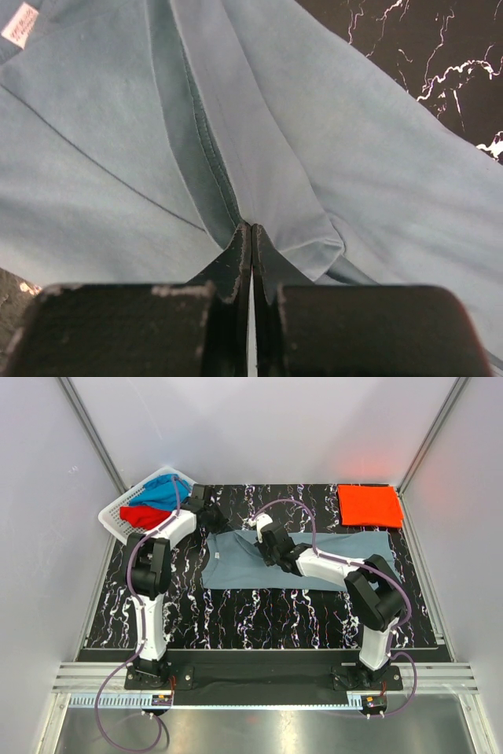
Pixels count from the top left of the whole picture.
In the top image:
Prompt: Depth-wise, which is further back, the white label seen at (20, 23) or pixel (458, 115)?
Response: Pixel (458, 115).

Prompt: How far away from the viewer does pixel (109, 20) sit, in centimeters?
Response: 19.3 cm.

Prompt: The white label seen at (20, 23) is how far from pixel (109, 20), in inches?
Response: 2.1 in.

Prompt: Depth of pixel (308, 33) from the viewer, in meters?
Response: 0.212 m.

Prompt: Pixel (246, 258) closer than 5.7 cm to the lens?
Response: No.

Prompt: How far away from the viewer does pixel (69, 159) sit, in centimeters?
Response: 19.0 cm.

